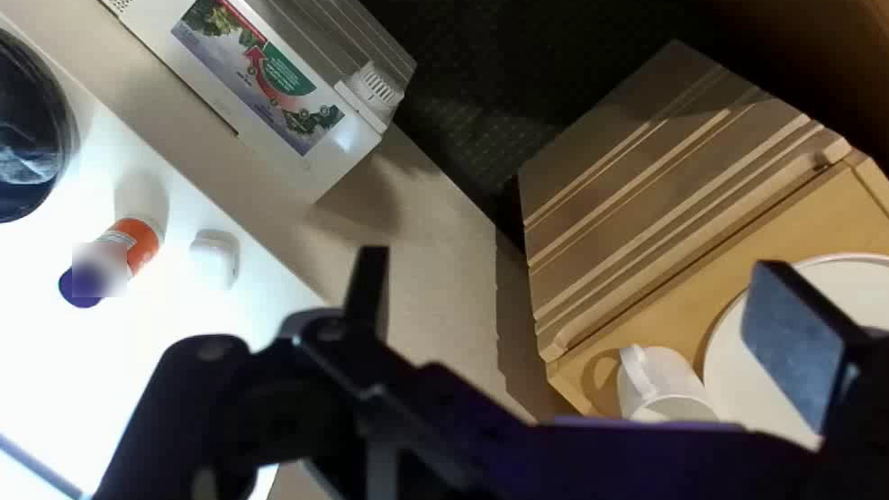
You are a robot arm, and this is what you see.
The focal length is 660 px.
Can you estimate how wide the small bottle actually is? 4.3cm
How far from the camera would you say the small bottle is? 56.1cm
